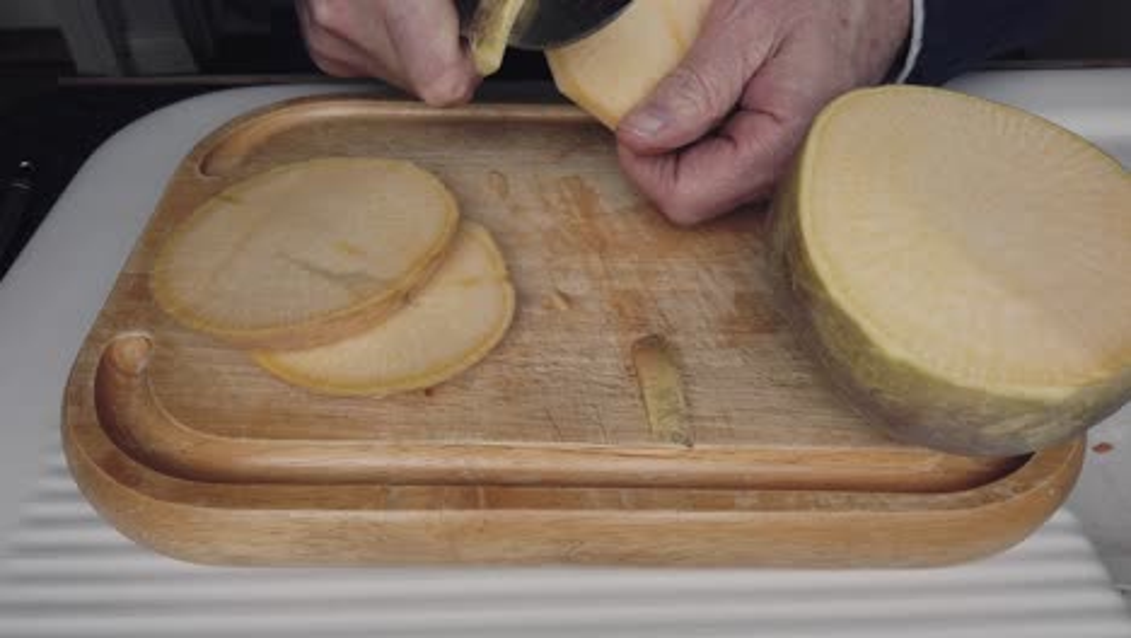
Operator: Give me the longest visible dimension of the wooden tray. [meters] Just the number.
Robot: 0.370
